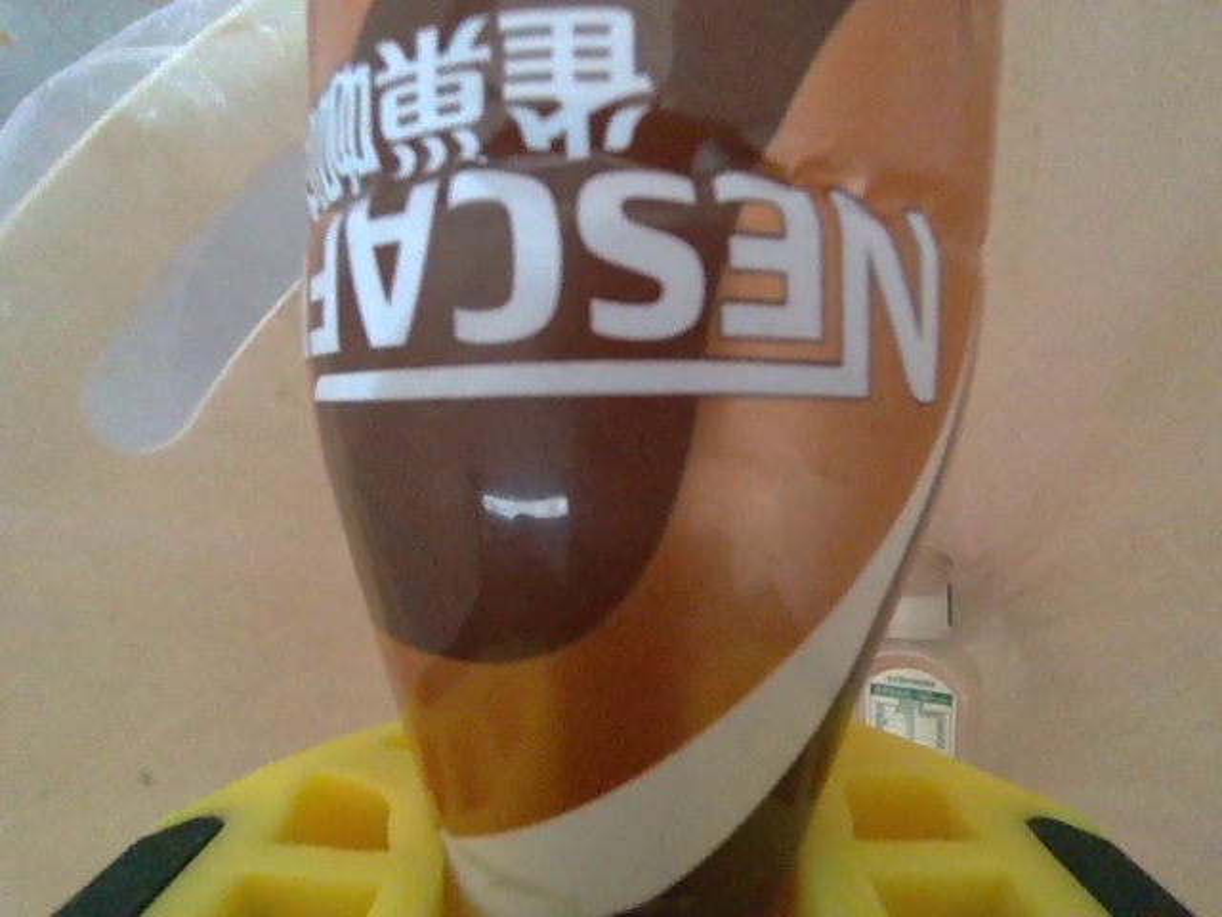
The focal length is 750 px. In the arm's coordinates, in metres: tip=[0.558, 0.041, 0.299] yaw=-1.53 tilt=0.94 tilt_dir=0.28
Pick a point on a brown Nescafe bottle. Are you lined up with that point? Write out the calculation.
Brown Nescafe bottle: pixel (650, 383)
Where the gripper would land if it went straight down: (621, 733)
Error right in the image: about 0.020 m
Error up in the image: about 0.016 m
Image right, in the arm's axes = (cos(yaw), sin(yaw)) = (cos(-1.53), sin(-1.53)) = (0.041, -0.999)
Image up, in the arm's axes = (-sin(yaw), cos(yaw)) = (0.999, 0.041)
Move = error right * image right + error up * image up = 0.020 * (0.041, -0.999) + 0.016 * (0.999, 0.041) = (0.017, -0.019) m
New position = tip + move = (0.558, 0.041) + (0.017, -0.019) = (0.575, 0.022) m
Length of the move = sqrt(0.017^2 + (-0.019)^2) = 0.025 m
Lined up (within 0.02 m)? 0.025 >= 0.02, so no
